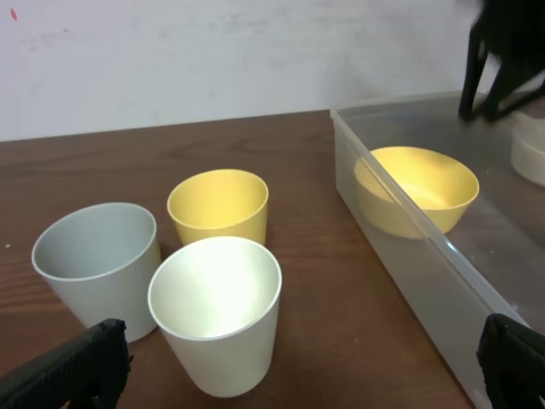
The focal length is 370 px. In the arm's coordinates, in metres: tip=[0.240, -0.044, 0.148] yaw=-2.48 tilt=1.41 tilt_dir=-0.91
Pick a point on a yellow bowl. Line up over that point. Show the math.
Yellow bowl: at (436, 181)
Where the gripper would land: below the image
Gap right in the image ≈ 0.149 m
Gap up in the image ≈ 0.273 m
Image right, in the arm's axes = (cos(yaw), sin(yaw)) = (cos(-2.48), sin(-2.48)) = (-0.789, -0.614)
Image up, in the arm's axes = (-sin(yaw), cos(yaw)) = (0.614, -0.789)
Move = gap right · image right + gap up · image up = 0.149 · (-0.789, -0.614) + 0.273 · (0.614, -0.789) = (0.050, -0.307) m
Target = tip + move = (0.240, -0.044) + (0.050, -0.307) = (0.290, -0.351) m
Distance to move = √(0.050² + (-0.307)²) = 0.311 m
Lined up already (within 0.02 m)? 0.311 ≥ 0.02, so no
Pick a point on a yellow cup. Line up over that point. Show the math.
Yellow cup: at (219, 199)
Where the gripper would land: below the image
Gap right in the image ≈ -0.064 m
Gap up in the image ≈ 0.202 m
Image right, in the arm's axes = (cos(yaw), sin(yaw)) = (cos(-2.48), sin(-2.48)) = (-0.789, -0.614)
Image up, in the arm's axes = (-sin(yaw), cos(yaw)) = (0.614, -0.789)
Move = gap right · image right + gap up · image up = -0.064 · (-0.789, -0.614) + 0.202 · (0.614, -0.789) = (0.175, -0.120) m
Target = tip + move = (0.240, -0.044) + (0.175, -0.120) = (0.415, -0.164) m
Distance to move = √(0.175² + (-0.120)²) = 0.212 m
Lined up already (within 0.02 m)? 0.212 ≥ 0.02, so no
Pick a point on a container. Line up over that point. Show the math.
Container: at (542, 260)
Where the gripper would land: below the image
Gap right in the image ≈ 0.230 m
Gap up in the image ≈ 0.190 m
Image right, in the arm's axes = (cos(yaw), sin(yaw)) = (cos(-2.48), sin(-2.48)) = (-0.789, -0.614)
Image up, in the arm's axes = (-sin(yaw), cos(yaw)) = (0.614, -0.789)
Move = gap right · image right + gap up · image up = 0.230 · (-0.789, -0.614) + 0.190 · (0.614, -0.789) = (-0.065, -0.291) m
Target = tip + move = (0.240, -0.044) + (-0.065, -0.291) = (0.175, -0.335) m
Distance to move = √((-0.065)² + (-0.291)²) = 0.298 m
Lined up already (within 0.02 m)? 0.298 ≥ 0.02, so no
